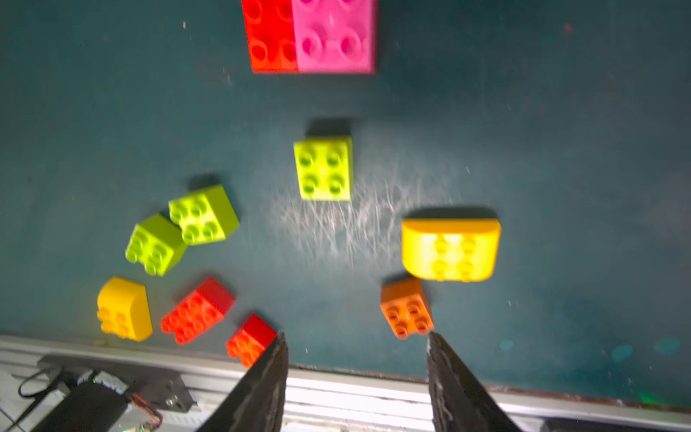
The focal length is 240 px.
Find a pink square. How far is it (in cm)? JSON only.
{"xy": [334, 24], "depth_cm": 9.8}
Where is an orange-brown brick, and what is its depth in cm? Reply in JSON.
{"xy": [406, 309], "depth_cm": 18.2}
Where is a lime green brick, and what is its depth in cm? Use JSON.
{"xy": [322, 155], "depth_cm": 14.0}
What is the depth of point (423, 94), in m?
0.138
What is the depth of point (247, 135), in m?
0.164
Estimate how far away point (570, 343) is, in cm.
19.5
